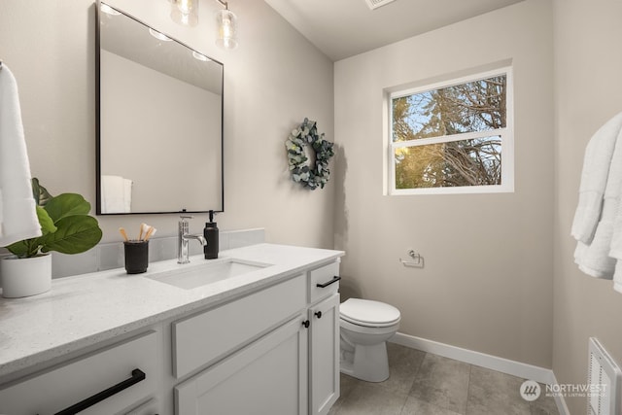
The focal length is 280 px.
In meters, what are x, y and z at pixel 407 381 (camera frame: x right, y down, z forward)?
(0.65, 1.17, 1.90)

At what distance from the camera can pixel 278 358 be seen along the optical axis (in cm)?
111

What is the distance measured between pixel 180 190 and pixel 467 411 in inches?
79.1

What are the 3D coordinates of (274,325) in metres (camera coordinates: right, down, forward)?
(-0.14, 0.45, 1.08)

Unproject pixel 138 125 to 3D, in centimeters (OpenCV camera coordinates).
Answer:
(-76, -36, 125)

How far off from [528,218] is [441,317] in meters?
0.96

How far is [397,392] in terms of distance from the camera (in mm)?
1793

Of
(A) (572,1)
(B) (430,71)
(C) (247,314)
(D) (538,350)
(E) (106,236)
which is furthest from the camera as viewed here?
(B) (430,71)

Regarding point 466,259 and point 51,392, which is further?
point 466,259

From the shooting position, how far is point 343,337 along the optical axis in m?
2.02

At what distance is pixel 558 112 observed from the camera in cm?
173

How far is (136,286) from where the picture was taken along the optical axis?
0.92 m

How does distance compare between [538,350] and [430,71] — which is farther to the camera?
[430,71]

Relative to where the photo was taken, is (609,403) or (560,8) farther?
(560,8)

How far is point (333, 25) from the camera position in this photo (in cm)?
219

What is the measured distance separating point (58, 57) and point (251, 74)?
101 cm

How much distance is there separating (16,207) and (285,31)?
204 centimetres

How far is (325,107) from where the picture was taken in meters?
2.58

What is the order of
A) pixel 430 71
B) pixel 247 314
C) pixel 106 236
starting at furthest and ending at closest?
pixel 430 71
pixel 106 236
pixel 247 314

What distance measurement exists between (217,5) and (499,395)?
2.87m

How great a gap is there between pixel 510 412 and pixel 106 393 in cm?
203

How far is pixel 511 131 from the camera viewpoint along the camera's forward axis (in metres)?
2.06

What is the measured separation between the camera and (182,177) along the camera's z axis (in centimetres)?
143
